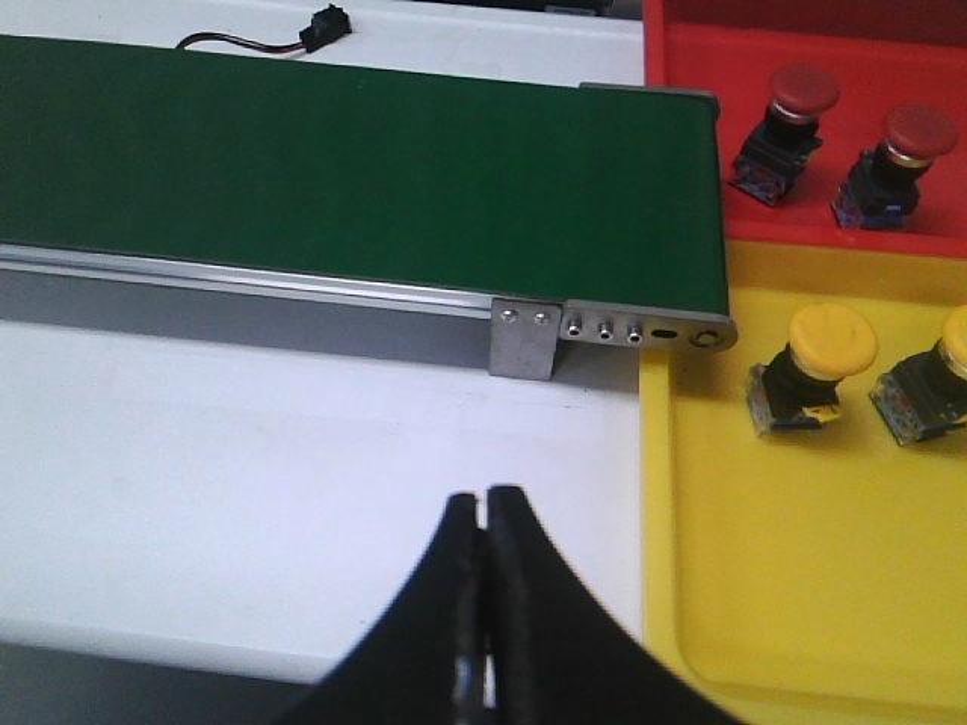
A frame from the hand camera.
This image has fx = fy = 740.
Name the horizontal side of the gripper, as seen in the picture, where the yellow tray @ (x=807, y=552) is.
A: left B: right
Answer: B
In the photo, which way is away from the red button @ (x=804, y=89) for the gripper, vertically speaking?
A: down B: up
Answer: A
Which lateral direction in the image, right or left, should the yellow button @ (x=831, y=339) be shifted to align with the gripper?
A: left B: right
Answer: A
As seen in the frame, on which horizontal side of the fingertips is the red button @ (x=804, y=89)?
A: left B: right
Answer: B
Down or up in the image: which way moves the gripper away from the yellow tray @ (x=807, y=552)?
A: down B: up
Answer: B
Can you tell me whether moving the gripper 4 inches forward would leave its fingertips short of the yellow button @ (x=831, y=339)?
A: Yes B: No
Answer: A
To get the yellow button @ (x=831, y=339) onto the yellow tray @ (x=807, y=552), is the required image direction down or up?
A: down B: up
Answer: A
